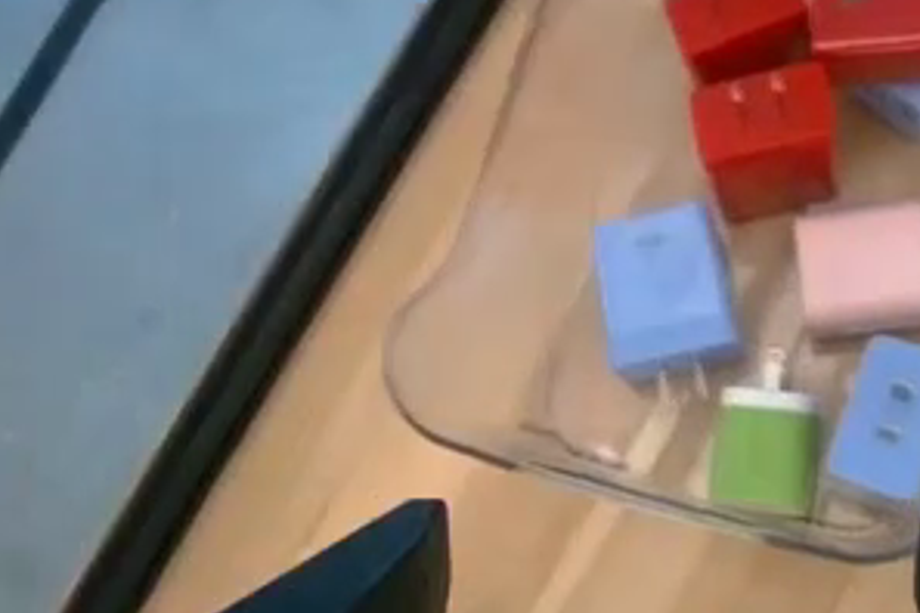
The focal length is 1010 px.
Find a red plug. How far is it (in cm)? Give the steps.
Location: (766, 116)
Edges: (700, 160), (836, 127)
Size in the image = sqrt((836 - 700)^2 + (160 - 127)^2) = 140 px
Actual size ≈ 4.5 cm
Depth = focal length * actual size / size in the image = 1010 * 4.5 / 140 = 32.5 cm
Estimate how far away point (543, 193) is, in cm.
41.1
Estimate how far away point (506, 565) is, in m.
0.380
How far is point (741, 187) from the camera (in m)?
0.353
